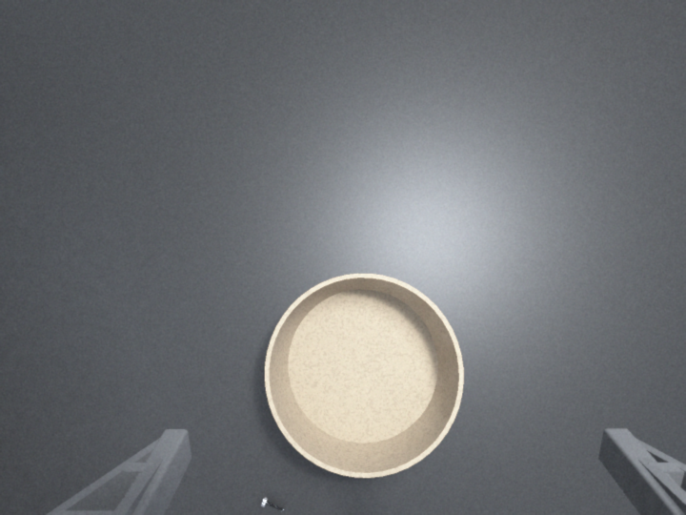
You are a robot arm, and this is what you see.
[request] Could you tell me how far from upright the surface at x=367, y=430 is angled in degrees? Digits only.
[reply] 90
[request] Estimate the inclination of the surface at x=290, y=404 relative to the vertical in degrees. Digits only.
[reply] 9
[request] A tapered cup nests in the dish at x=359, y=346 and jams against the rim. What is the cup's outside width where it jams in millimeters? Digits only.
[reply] 136
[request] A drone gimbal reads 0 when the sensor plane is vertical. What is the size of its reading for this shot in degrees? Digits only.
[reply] 82
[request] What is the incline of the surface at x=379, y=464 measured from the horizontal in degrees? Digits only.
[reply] 89
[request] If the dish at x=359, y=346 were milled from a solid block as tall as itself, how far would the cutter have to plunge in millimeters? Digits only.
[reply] 53
